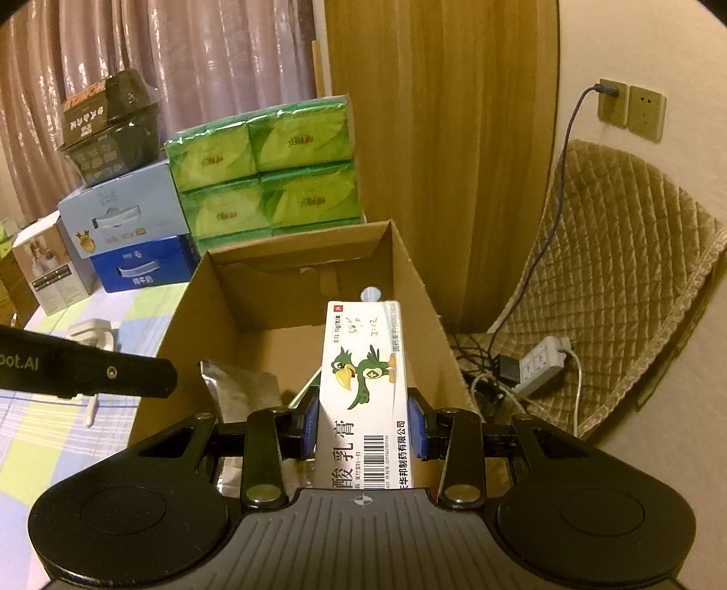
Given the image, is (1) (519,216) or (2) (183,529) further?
(1) (519,216)

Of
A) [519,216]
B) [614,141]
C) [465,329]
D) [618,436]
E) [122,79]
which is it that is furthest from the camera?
[465,329]

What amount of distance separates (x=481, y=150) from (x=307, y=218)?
1.402ft

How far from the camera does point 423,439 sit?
9.5 cm

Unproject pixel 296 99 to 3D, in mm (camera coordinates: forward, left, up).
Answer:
(1136, 256, 849)

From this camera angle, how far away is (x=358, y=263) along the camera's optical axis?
1.217 feet

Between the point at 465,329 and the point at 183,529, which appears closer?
the point at 183,529

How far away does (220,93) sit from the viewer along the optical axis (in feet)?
3.59

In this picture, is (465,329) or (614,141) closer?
(614,141)

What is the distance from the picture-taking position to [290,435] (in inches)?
3.66

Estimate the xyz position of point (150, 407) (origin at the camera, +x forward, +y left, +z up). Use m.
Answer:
(0.196, 0.146, -0.065)

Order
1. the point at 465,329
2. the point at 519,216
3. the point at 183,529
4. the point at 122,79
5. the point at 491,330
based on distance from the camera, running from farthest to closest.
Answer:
the point at 465,329, the point at 491,330, the point at 519,216, the point at 122,79, the point at 183,529

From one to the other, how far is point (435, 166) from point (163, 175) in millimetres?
513

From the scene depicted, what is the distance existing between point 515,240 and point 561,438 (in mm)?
823

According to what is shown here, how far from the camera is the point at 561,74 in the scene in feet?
1.66

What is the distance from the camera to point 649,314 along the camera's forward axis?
374 millimetres

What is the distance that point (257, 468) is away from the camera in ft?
0.21

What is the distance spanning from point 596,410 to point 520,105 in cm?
62.3

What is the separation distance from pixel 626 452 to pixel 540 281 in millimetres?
428

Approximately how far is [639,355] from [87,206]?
3.020 feet

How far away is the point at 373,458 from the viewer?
0.11 meters

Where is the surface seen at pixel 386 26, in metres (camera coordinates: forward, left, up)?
(0.447, -0.045, 0.516)

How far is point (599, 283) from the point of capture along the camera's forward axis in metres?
0.49
